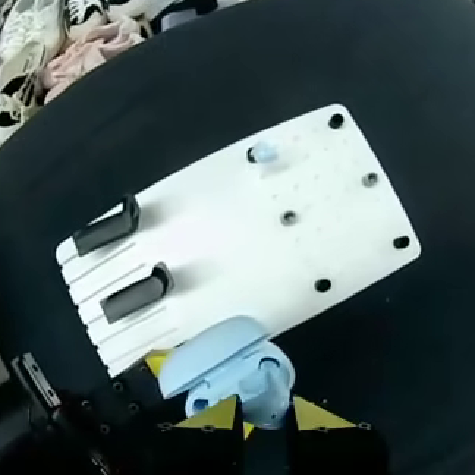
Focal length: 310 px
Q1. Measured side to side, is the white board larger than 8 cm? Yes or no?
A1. yes

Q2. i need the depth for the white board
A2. That's 24.4 cm.

